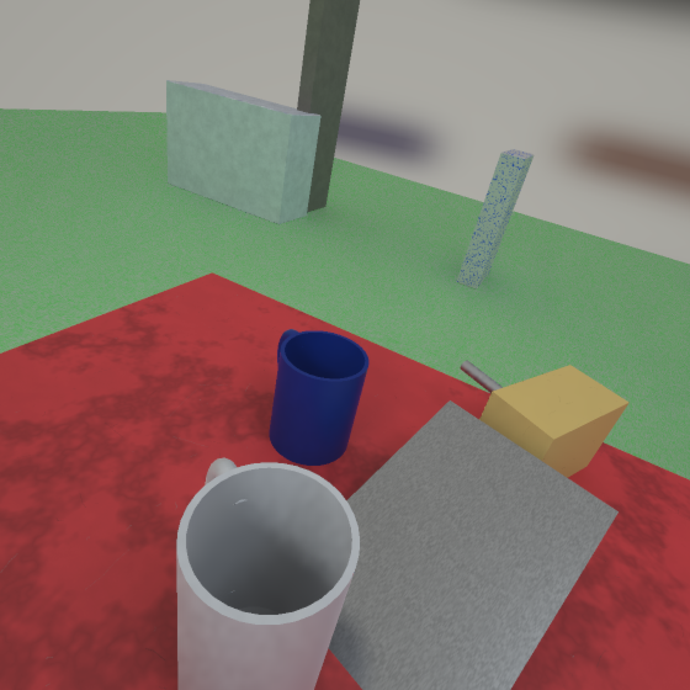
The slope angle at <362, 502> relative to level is 19 deg.
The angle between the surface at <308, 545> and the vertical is 0 deg.
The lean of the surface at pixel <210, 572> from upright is 0 deg.
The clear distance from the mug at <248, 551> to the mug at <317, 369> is 4 in.
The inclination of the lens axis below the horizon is 31 deg.
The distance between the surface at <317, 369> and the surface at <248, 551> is 7 in.
